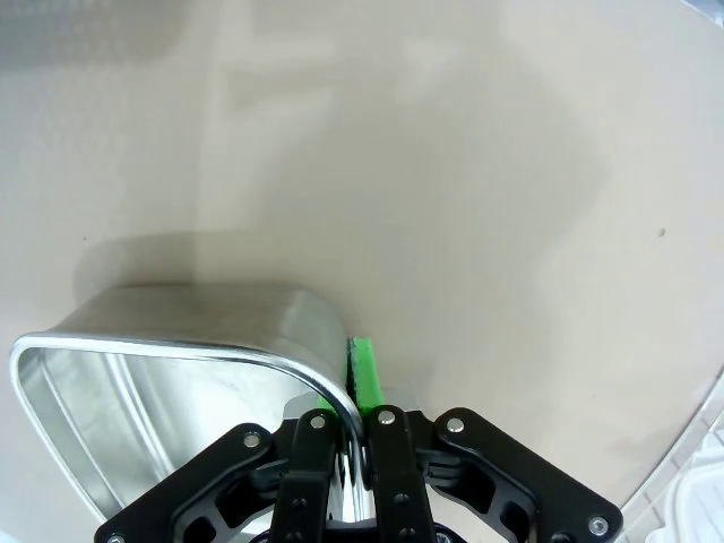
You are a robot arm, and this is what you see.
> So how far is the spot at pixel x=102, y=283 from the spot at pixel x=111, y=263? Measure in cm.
1.1
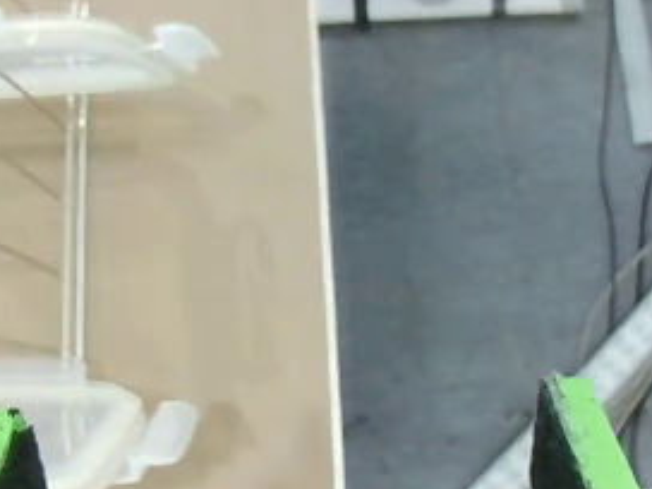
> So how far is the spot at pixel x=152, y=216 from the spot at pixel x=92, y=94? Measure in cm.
8.0
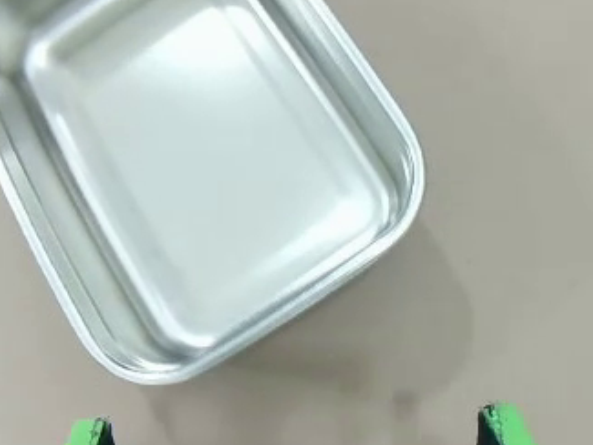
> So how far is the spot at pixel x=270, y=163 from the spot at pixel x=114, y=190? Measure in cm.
6.8
